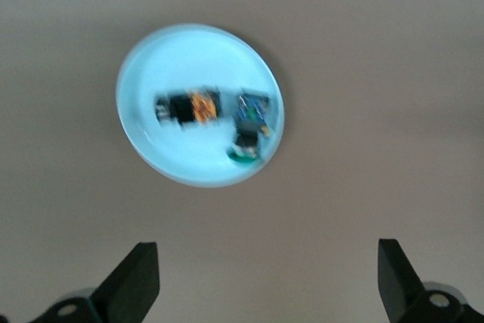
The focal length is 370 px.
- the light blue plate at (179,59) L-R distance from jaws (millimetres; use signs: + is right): -117
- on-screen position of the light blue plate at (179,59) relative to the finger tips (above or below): above
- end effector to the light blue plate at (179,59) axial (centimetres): 25.6
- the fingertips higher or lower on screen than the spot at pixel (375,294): higher
